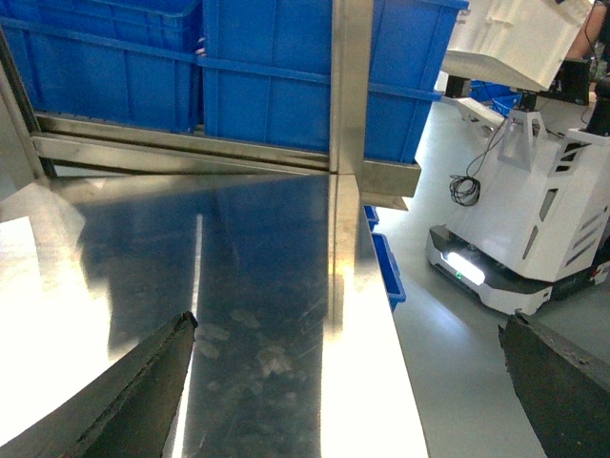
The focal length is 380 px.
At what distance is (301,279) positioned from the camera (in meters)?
0.46

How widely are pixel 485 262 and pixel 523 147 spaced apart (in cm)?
45.9

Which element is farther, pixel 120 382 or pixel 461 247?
pixel 461 247

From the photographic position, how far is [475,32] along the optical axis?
0.87m

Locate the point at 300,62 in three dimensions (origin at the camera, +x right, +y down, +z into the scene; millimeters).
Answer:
(-19, -333, 723)

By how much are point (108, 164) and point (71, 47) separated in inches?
10.13

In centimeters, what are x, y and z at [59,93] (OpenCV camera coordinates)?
(-53.6, -30.8, 81.1)

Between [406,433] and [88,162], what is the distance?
0.73m

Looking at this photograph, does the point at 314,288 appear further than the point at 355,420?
Yes

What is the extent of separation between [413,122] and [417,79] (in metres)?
0.08

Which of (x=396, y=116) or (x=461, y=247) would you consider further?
(x=461, y=247)

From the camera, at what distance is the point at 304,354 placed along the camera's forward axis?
35.7 centimetres

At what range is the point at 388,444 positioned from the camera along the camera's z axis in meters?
0.28

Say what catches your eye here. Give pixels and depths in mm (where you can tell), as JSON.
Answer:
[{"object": "grey floor", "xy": [457, 364]}, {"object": "shiny stainless steel worktop", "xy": [258, 286], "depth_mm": 446}]

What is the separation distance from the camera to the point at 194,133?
81.7 centimetres

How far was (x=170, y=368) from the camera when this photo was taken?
0.09 meters

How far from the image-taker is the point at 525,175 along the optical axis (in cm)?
134.4

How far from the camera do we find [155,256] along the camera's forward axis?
1.628 feet
